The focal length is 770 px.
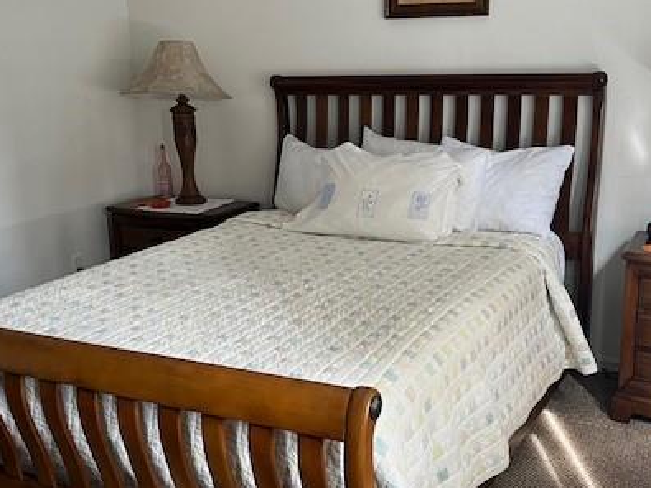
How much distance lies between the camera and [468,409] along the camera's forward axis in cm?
190

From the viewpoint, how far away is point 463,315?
6.60 feet

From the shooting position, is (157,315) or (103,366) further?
(157,315)

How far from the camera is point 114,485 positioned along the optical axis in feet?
5.62

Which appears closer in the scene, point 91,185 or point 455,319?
point 455,319

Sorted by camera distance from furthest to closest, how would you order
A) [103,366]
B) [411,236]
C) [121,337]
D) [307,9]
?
[307,9]
[411,236]
[121,337]
[103,366]

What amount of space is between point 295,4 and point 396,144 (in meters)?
0.87

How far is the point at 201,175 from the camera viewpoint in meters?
3.95

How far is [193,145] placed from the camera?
3628mm

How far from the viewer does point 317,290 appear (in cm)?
226

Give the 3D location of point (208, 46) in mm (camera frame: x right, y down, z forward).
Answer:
(-566, -956, 3758)

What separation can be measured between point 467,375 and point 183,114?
214 cm

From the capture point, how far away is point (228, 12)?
3669 millimetres

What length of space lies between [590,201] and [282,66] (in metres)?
1.54

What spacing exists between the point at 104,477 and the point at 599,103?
7.18ft

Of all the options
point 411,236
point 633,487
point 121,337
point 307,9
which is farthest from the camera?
point 307,9

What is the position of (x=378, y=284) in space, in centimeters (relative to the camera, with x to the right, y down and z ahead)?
(16, 12, 230)

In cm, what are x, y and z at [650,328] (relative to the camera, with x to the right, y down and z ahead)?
(113, 30, 262)

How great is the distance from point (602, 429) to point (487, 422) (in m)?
0.91

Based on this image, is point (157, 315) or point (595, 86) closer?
point (157, 315)

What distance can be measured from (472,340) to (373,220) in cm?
96

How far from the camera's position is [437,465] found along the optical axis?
5.59ft

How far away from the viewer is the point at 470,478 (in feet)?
6.13
